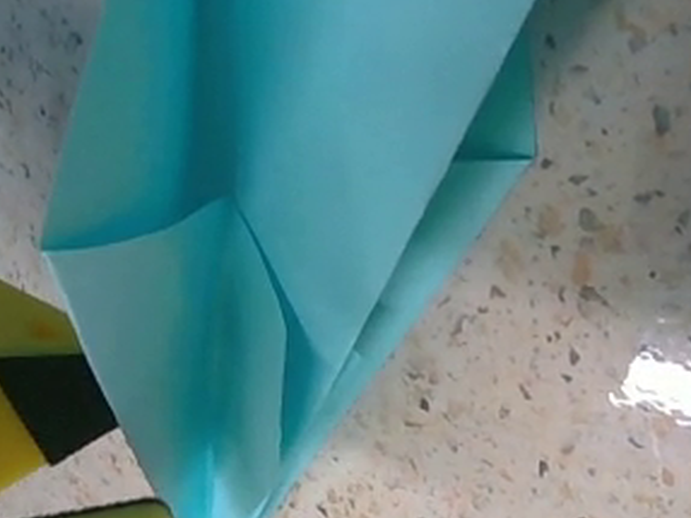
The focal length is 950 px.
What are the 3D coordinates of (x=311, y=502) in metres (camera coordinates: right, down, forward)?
(-0.006, 0.045, 0.174)

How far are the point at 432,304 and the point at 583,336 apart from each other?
0.026 meters

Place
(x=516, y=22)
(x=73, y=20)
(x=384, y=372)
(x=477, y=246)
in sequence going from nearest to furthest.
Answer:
1. (x=516, y=22)
2. (x=477, y=246)
3. (x=384, y=372)
4. (x=73, y=20)

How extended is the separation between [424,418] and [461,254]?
0.030 metres

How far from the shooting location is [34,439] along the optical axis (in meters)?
0.162

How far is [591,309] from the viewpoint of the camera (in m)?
0.115

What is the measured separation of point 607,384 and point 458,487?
0.119 ft

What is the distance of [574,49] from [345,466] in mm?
86

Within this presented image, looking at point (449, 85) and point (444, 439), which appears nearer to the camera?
point (449, 85)

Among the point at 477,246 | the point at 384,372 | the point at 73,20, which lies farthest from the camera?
the point at 73,20

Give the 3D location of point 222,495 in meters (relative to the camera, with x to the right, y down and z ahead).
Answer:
(-0.021, 0.041, 0.165)

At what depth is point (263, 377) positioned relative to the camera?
151 mm

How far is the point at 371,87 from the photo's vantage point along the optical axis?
0.392 feet

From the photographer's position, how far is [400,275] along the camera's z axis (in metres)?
0.132

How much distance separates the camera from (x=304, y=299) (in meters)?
0.141

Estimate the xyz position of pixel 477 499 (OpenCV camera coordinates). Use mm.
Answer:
(20, 36, 140)

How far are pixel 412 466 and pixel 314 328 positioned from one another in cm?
2.8

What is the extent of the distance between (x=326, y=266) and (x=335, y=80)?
2.7 centimetres

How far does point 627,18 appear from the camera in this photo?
3.95 inches

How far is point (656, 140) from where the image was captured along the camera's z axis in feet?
0.334

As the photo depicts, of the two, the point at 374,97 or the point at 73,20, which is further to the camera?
the point at 73,20

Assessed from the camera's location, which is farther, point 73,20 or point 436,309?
point 73,20

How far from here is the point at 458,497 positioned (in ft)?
0.470
